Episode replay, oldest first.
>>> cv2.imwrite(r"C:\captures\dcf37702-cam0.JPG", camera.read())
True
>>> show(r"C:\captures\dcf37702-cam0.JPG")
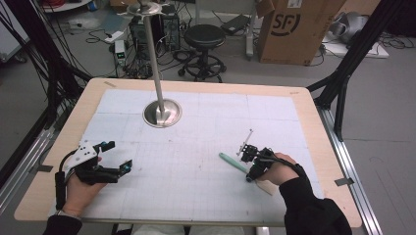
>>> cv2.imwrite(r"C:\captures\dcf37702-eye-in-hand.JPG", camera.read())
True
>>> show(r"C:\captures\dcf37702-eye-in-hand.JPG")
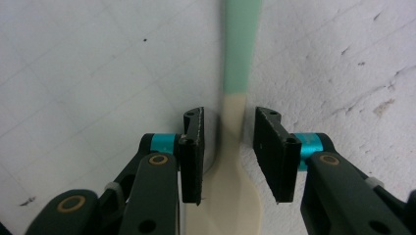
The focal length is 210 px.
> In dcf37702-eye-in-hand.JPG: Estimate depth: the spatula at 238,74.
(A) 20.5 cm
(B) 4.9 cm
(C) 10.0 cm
(C)
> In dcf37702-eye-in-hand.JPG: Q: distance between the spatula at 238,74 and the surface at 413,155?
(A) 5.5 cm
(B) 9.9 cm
(B)
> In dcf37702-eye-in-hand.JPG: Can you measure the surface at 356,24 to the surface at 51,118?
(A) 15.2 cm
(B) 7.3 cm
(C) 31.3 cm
(A)
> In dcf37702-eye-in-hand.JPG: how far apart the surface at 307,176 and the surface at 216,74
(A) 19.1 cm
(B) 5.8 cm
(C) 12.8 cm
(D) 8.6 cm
(B)
